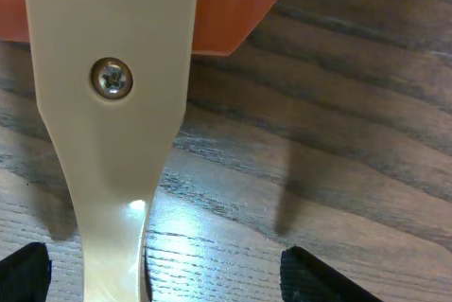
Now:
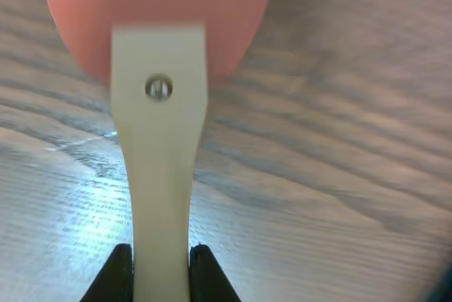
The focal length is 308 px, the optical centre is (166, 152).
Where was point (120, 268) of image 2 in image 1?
on the gripper
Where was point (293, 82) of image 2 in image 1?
[413, 63]
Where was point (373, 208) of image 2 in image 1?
out of view
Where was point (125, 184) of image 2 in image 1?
hidden
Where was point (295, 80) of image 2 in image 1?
[417, 59]
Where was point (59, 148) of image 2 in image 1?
[0, 164]
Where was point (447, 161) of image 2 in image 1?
out of view
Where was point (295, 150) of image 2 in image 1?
[390, 175]
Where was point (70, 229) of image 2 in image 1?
hidden
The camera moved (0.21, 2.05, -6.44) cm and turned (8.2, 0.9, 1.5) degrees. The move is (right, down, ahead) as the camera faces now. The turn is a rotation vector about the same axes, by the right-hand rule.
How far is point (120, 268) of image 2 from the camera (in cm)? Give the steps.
Match in image 1: it moves with the camera, so can't triangulate
Depth ≈ 7.6 cm
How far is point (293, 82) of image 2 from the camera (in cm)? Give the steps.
Match in image 1: (413, 63)
Lens distortion: small
With the camera's turn undone = (413, 63) rotated by (-8.2, -0.9, -1.5) degrees = (396, 104)
Parallax in x = 396 - 293 = 103 px
Pixels from centre = 396 - 166 = 230 px
Depth = (focal length × move right - pixels from centre × move ahead) / parallax = (308 × 0.21 - 230 × (-6.44)) / 103 = (64.68 - (-1481.2)) / 103 = 1545.88 / 103 = 15.0 cm
